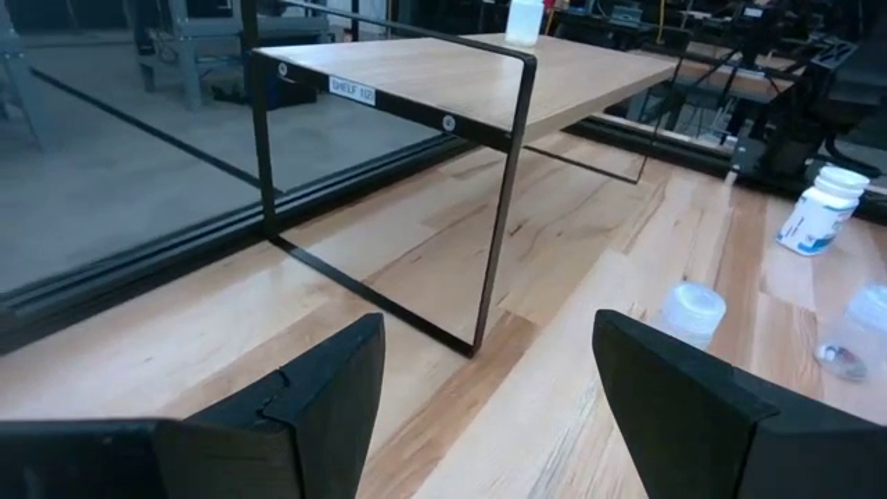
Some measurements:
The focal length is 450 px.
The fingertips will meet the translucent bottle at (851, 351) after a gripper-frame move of 10.7 inches right, 4.5 inches down and 6.9 inches forward.
